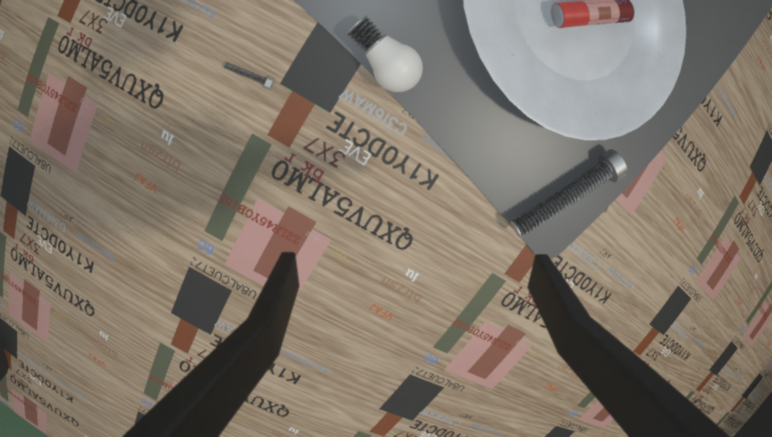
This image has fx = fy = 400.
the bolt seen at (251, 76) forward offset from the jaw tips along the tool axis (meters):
0.099
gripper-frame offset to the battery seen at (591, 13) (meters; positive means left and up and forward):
[-0.099, +0.087, +0.103]
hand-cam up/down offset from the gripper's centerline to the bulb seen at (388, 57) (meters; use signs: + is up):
+0.056
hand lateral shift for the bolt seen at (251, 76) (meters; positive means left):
+0.078
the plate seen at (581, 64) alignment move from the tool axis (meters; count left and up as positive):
[-0.100, +0.058]
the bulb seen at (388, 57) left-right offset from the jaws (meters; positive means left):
+0.009
